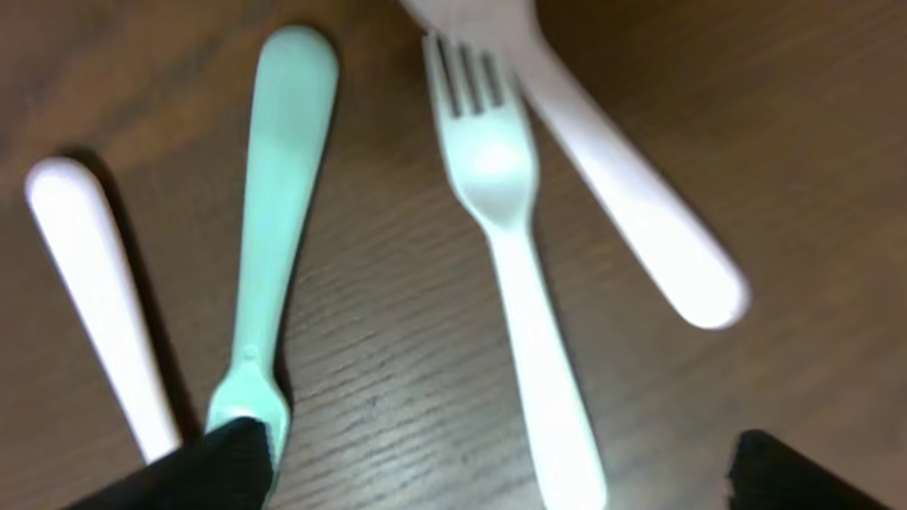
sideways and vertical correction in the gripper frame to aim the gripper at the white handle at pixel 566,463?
The sideways and vertical offset from the gripper's axis to the white handle at pixel 566,463 is 0.9 inches right and 2.6 inches down.
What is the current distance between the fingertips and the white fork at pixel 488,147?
The white fork at pixel 488,147 is located 3.9 inches from the end effector's fingertips.
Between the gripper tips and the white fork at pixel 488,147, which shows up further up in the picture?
The white fork at pixel 488,147 is further up in the picture.
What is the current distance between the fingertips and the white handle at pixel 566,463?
The white handle at pixel 566,463 is located 3.9 inches from the end effector's fingertips.
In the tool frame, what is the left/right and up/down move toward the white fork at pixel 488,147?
The alignment correction needed for the white fork at pixel 488,147 in the end effector's frame is 0.1 inches left and 1.4 inches up.
